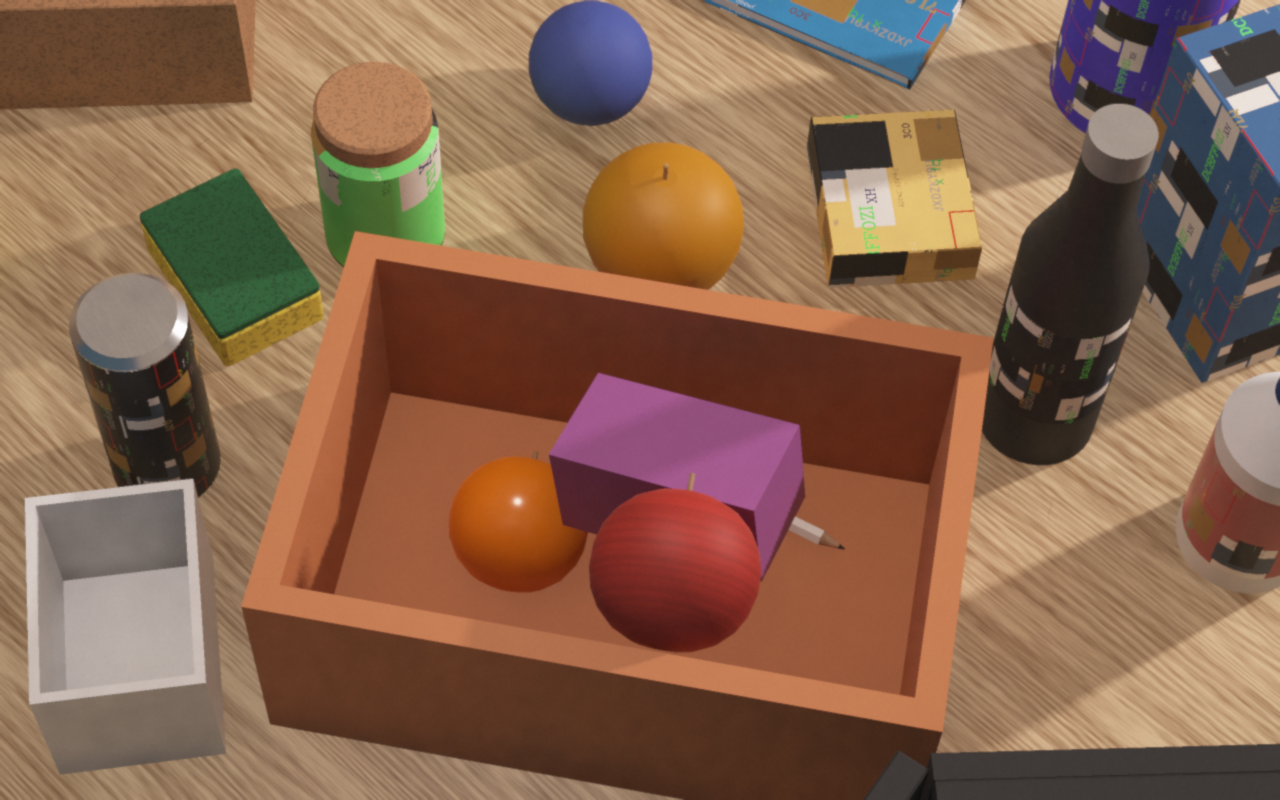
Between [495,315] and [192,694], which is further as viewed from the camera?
[495,315]

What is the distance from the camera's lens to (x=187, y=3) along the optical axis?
4.164ft

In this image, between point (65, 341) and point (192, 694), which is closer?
point (192, 694)

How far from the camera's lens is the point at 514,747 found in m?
1.12

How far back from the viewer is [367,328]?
114.9 cm

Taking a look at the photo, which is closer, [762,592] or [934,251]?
[762,592]

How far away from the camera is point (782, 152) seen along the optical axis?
4.366 feet

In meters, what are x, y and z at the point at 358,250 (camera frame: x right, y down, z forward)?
(-0.131, -0.069, 1.143)

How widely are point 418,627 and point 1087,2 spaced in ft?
1.64

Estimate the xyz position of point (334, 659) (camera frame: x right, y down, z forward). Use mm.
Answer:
(-133, 113, 1071)

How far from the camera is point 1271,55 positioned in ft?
3.80

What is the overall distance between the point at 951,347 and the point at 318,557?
1.000ft

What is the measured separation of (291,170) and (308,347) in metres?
0.11

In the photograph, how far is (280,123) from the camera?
1332 millimetres

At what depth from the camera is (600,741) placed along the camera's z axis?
1.09m

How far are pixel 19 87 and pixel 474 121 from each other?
24.4 centimetres

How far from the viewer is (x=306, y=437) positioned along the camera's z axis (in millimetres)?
1089

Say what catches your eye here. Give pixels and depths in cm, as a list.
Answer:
- jar (377, 157): 118.9 cm
- box (892, 198): 128.0 cm
